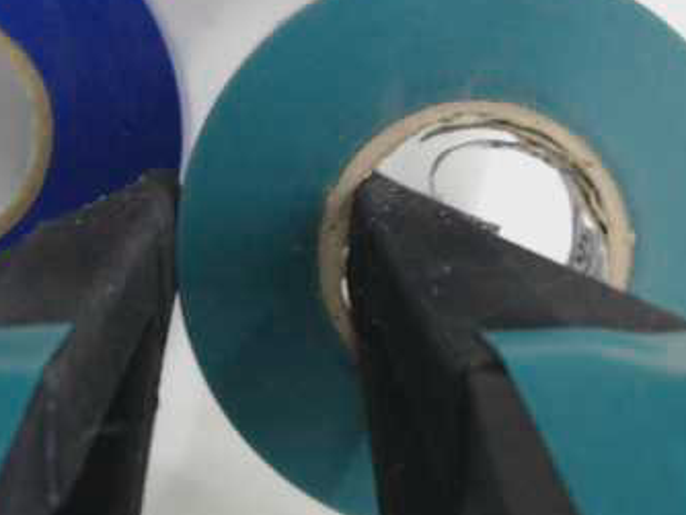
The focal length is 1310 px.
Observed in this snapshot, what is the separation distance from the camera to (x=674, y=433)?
0.080 meters

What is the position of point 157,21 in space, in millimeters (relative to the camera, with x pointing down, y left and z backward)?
(-34, 27, -185)

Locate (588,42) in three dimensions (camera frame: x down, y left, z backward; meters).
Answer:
(-0.025, -0.028, -0.152)

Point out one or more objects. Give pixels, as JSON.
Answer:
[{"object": "teal tape", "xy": [489, 210]}]

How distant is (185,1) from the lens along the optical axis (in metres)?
0.202

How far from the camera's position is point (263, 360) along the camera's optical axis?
0.515ft

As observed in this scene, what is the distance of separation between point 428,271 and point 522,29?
5.1cm

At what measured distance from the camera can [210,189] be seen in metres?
0.153

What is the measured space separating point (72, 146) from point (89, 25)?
18 mm

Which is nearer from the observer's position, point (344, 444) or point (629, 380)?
point (629, 380)

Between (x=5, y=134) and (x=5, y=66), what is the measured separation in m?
0.011

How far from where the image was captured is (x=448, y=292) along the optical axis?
0.105 meters

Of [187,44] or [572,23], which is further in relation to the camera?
[187,44]

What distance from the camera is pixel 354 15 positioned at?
15.0 centimetres

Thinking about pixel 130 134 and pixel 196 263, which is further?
pixel 130 134

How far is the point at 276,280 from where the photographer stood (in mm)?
155

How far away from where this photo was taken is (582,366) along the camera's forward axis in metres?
0.086

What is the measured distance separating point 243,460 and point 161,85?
6.3 centimetres
